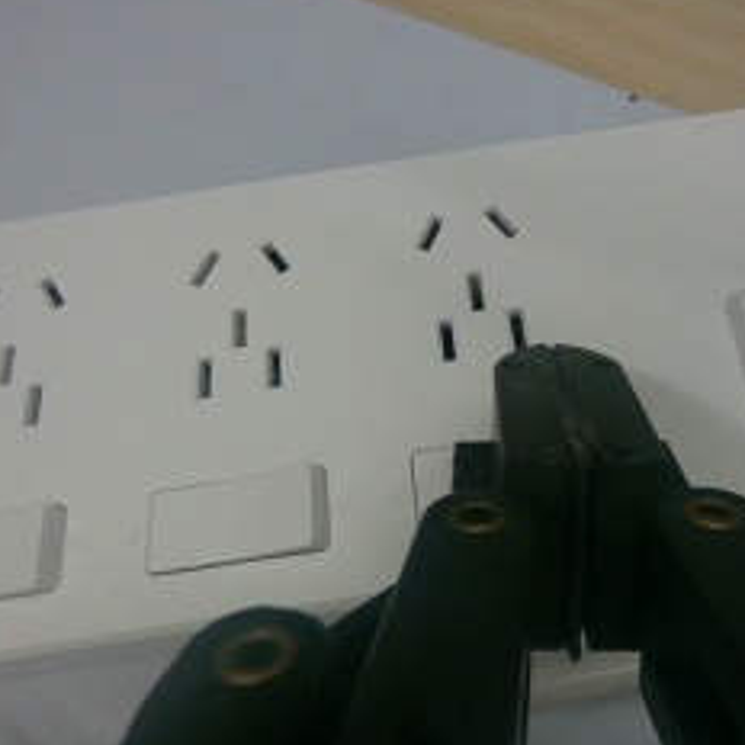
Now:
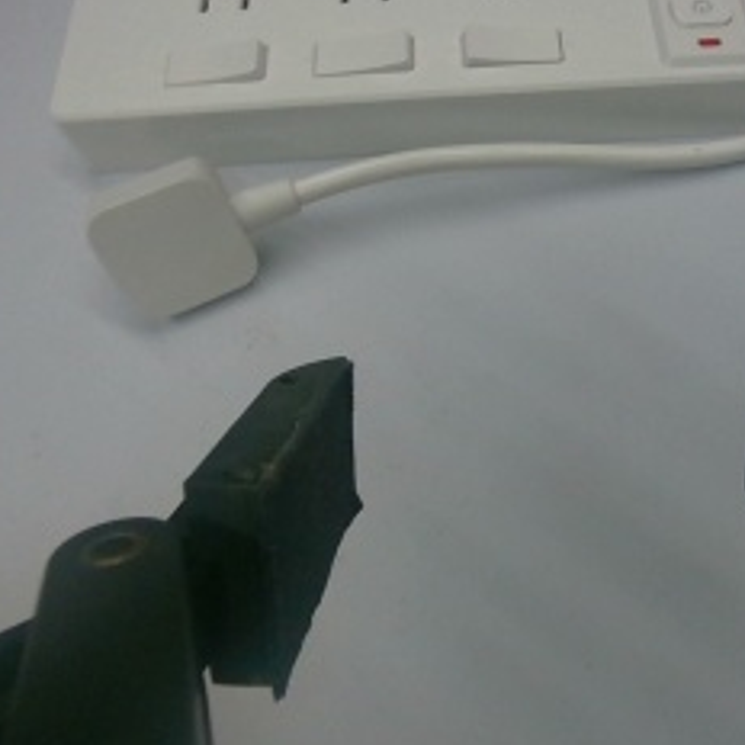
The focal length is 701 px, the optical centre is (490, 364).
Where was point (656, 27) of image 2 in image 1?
out of view
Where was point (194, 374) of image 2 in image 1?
out of view
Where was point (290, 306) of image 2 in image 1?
out of view
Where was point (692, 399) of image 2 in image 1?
out of view
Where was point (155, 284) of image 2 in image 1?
out of view
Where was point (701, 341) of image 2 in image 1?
out of view
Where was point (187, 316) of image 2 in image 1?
out of view
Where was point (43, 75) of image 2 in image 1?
out of view
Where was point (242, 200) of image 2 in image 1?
out of view
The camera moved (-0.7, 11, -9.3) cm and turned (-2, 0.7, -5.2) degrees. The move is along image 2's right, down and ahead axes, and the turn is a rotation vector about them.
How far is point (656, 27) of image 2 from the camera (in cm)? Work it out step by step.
Same point in image 1: out of view, so can't triangulate
Depth by eye ~ 20.9 cm
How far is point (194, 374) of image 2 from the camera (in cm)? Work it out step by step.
Same point in image 1: out of view, so can't triangulate
Depth by eye ~ 19.5 cm
